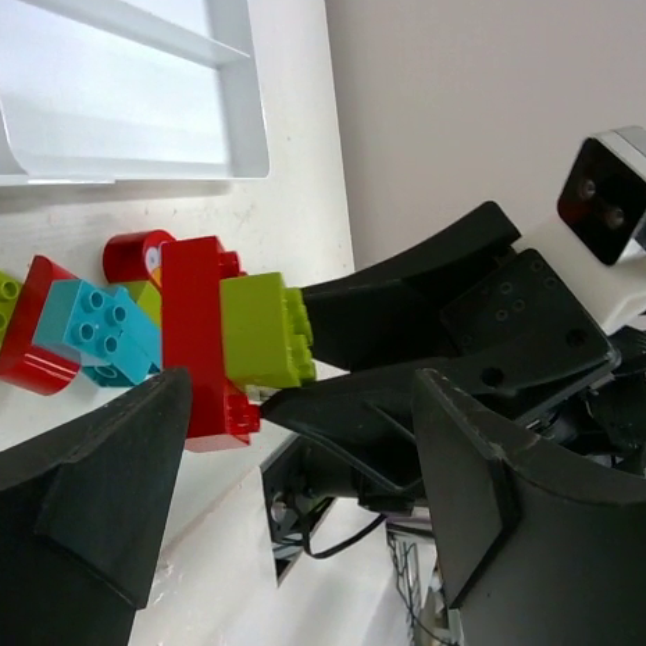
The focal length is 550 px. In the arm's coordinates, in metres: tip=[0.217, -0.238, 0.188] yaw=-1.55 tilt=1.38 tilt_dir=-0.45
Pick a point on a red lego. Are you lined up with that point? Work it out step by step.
Red lego: at (196, 334)
Where the gripper would land if it went straight down: (221, 382)
Error right in the image ≈ 0.000 m
Error up in the image ≈ 0.016 m
Image right, in the arm's axes = (cos(yaw), sin(yaw)) = (cos(-1.55), sin(-1.55)) = (0.021, -1.000)
Image up, in the arm's axes = (-sin(yaw), cos(yaw)) = (1.000, 0.021)
Move = error right × image right + error up × image up = 0.000 × (0.021, -1.000) + 0.016 × (1.000, 0.021) = (0.016, 0.000) m
Goal = tip + move = (0.217, -0.238) + (0.016, 0.000) = (0.233, -0.238) m
Length of the move = √(0.016² + 0.000²) = 0.016 m
Lined up (within 0.02 m)? 0.016 < 0.02, so yes
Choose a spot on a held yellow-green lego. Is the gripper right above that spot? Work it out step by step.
Held yellow-green lego: at (266, 329)
Where the gripper would land if it went straight down: (221, 382)
Error right in the image ≈ 0.006 m
Error up in the image ≈ 0.016 m
Image right, in the arm's axes = (cos(yaw), sin(yaw)) = (cos(-1.55), sin(-1.55)) = (0.021, -1.000)
Image up, in the arm's axes = (-sin(yaw), cos(yaw)) = (1.000, 0.021)
Move = error right × image right + error up × image up = 0.006 × (0.021, -1.000) + 0.016 × (1.000, 0.021) = (0.016, -0.006) m
Goal = tip + move = (0.217, -0.238) + (0.016, -0.006) = (0.233, -0.244) m
Length of the move = √(0.016² + (-0.006)²) = 0.017 m
Lined up (within 0.02 m)? 0.017 < 0.02, so yes
